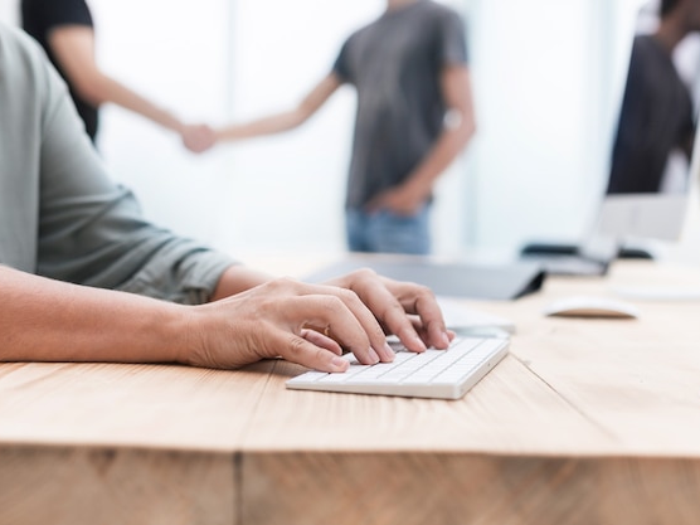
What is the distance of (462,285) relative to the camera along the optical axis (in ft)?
4.12

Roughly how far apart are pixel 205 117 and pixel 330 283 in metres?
3.28

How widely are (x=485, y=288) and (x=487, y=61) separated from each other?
2.79m

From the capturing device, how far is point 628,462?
39 centimetres

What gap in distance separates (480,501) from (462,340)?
37cm

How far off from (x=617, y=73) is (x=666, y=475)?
3.69 meters

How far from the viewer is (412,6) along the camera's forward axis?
2268 millimetres

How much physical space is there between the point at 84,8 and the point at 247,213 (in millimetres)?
1975

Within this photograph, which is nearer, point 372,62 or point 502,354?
point 502,354

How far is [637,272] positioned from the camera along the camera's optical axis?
1729mm

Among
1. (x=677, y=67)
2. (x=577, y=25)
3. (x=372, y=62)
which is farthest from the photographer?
(x=577, y=25)

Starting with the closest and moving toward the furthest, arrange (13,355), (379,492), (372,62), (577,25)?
1. (379,492)
2. (13,355)
3. (372,62)
4. (577,25)

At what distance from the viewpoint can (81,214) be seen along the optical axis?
949mm

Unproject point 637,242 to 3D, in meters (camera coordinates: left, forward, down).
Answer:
(-0.91, 2.50, -0.06)

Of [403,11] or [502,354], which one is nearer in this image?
[502,354]

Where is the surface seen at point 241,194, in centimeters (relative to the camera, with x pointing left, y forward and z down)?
(54, 389, -34)

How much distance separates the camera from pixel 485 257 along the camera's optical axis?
376cm

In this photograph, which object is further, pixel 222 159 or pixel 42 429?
pixel 222 159

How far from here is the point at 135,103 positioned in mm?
2320

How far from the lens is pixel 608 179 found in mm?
1638

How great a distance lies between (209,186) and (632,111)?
266cm

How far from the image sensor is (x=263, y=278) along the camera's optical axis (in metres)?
0.86

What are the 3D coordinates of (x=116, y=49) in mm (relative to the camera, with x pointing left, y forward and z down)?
(1119, 3776, -1019)
